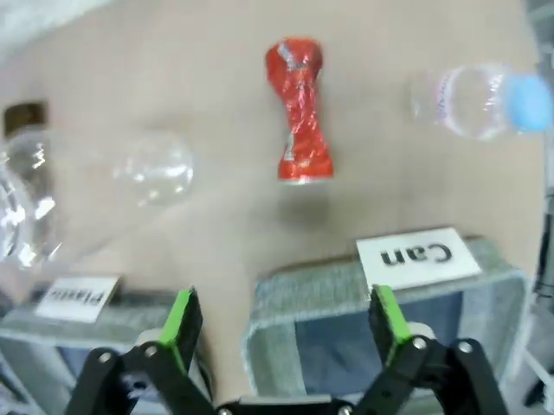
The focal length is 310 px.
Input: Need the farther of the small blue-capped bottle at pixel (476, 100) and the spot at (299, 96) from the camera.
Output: The spot at (299, 96).
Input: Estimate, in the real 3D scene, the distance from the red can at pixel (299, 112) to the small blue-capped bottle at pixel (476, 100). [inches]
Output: Roughly 5.5 inches in a straight line.
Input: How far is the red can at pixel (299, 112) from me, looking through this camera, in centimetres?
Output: Close to 25.0 centimetres.
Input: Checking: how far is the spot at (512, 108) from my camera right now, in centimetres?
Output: It's 12.7 centimetres away.
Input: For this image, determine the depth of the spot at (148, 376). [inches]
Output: Estimated at 3.1 inches.
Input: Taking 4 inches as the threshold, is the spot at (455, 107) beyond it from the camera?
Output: yes
